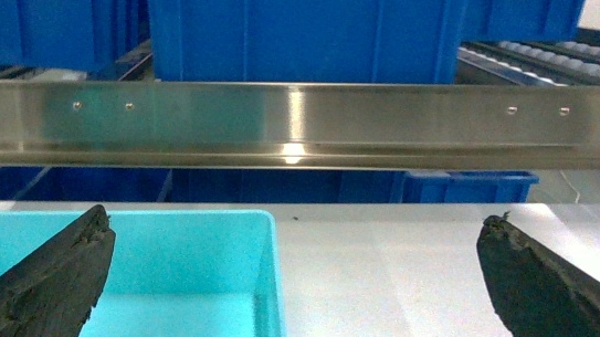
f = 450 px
How much should the hand move up or down, in its own frame, to line up with the tub at 192,291? In m, please. A rough figure will do.
Answer:
down 0.29 m
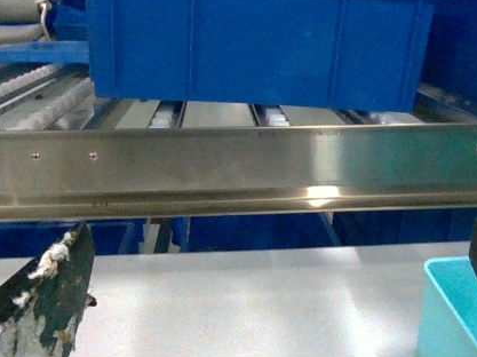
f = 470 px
How much should the hand move up or down, in its own frame, to line up with the tub at 464,331? In m, please. A rough figure will do.
Answer:
down 0.23 m
